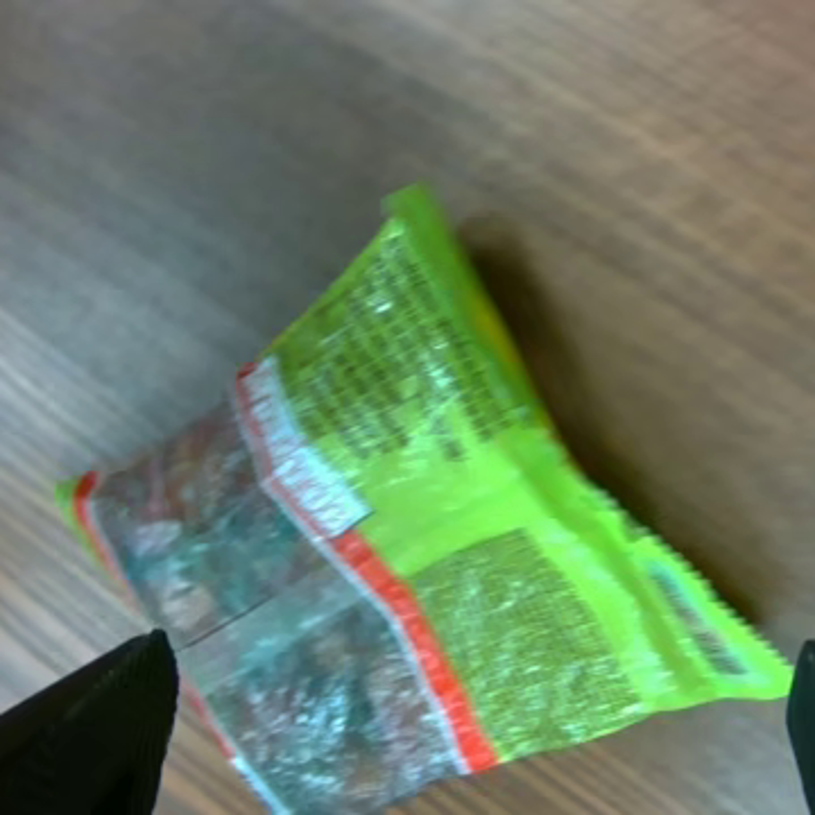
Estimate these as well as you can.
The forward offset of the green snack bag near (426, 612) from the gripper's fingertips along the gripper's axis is 0.07 m.
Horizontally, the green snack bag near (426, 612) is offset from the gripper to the left.
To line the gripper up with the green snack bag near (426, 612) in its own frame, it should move 0.01 m left and 0.05 m down.
